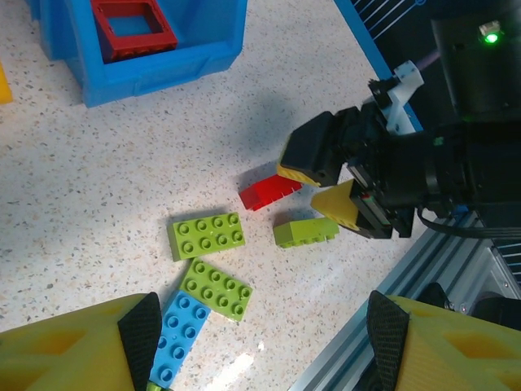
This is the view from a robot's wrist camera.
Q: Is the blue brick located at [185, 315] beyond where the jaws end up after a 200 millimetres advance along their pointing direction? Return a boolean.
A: false
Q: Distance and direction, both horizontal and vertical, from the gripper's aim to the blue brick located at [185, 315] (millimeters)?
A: 62 millimetres left, 124 millimetres down
